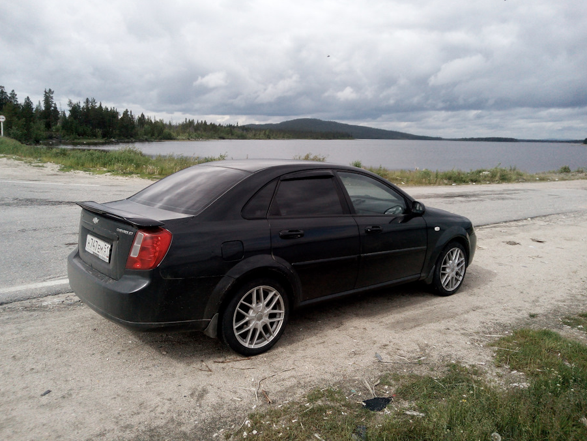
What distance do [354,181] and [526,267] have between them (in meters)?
3.98

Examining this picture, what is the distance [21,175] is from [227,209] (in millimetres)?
16571

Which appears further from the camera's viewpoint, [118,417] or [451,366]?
[451,366]

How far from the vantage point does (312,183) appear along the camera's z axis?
171 inches

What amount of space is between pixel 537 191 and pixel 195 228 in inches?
808

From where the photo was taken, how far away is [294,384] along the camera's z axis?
10.9 feet

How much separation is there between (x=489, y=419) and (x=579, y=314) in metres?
2.97

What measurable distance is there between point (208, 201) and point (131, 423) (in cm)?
173

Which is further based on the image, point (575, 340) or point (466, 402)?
point (575, 340)

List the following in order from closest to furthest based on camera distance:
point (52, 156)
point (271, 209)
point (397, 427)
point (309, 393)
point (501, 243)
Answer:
point (397, 427)
point (309, 393)
point (271, 209)
point (501, 243)
point (52, 156)

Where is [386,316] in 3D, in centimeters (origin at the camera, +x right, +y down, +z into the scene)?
(98, 102, 477)

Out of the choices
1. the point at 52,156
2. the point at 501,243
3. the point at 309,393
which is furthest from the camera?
the point at 52,156

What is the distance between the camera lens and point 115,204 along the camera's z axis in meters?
4.18

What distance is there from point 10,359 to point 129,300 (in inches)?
44.4

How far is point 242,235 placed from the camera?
3.60 metres

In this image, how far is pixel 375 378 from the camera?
11.3 feet

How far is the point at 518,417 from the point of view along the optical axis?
2823 millimetres

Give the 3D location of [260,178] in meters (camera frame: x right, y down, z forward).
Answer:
(-0.30, -0.38, 4.00)

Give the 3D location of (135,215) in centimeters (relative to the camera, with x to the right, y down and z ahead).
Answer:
(-127, -4, 358)

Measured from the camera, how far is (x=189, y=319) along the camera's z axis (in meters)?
3.44

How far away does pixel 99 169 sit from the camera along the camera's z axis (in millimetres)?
21741

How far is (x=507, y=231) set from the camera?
9.94 meters
